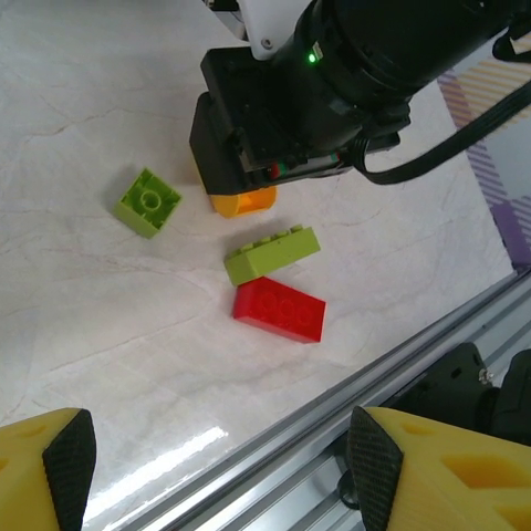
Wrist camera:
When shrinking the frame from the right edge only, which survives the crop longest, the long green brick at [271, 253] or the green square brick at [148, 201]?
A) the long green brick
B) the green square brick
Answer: B
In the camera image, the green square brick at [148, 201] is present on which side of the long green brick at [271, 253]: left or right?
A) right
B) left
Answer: B
